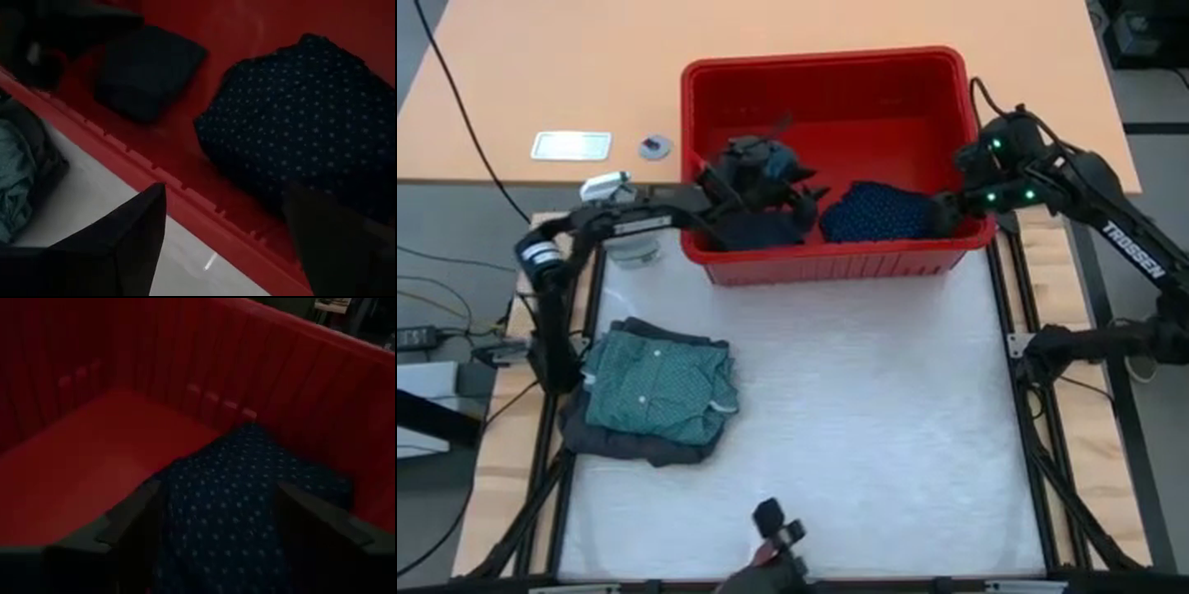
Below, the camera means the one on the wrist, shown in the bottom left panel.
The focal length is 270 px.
Query: Which has the larger depth value, the spot at pixel (169, 420) or the spot at pixel (204, 530)?
Result: spot at pixel (169, 420)
Query: Which has the larger depth value, the spot at pixel (97, 391) or the spot at pixel (8, 456)?
Result: spot at pixel (97, 391)
Query: Which has the larger depth value, the spot at pixel (80, 406) or the spot at pixel (208, 485)?
Result: spot at pixel (80, 406)
Query: depth from camera for the navy garment located at (247, 512)
(in millimetres) Just the number.
Result: 259
Query: Please tell me the depth of the spot at pixel (205, 487) as seen from the camera. (in millimetres) Just the number.
Result: 276
Query: Please estimate how far the spot at pixel (169, 420) lies from the spot at pixel (8, 456). (in millimetres) Just the number.
Result: 206
